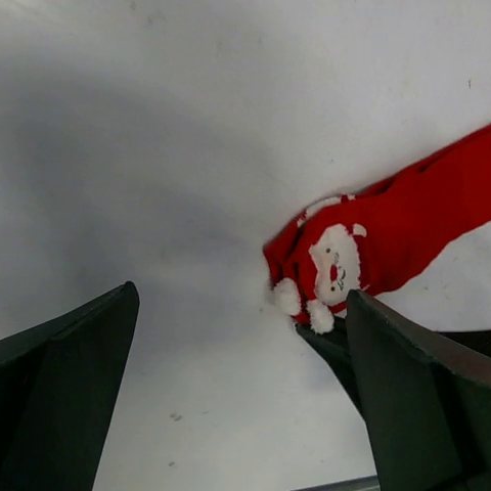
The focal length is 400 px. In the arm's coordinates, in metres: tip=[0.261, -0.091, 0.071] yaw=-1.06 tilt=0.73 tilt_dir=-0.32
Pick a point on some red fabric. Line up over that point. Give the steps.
Red fabric: at (460, 188)
Where the gripper would land: (174, 239)
Offset right in the image ≈ 0.215 m
Offset up in the image ≈ 0.000 m
Image right, in the arm's axes = (cos(yaw), sin(yaw)) = (cos(-1.06), sin(-1.06)) = (0.489, -0.872)
Image up, in the arm's axes = (-sin(yaw), cos(yaw)) = (0.872, 0.489)
Move = offset right * image right + offset up * image up = 0.215 * (0.489, -0.872) + 0.000 * (0.872, 0.489) = (0.105, -0.187) m
Goal = tip + move = (0.261, -0.091) + (0.105, -0.187) = (0.366, -0.278) m
Distance to move = sqrt(0.105^2 + (-0.187)^2) = 0.214 m
Already lined up (within 0.02 m)? 0.214 >= 0.02, so no
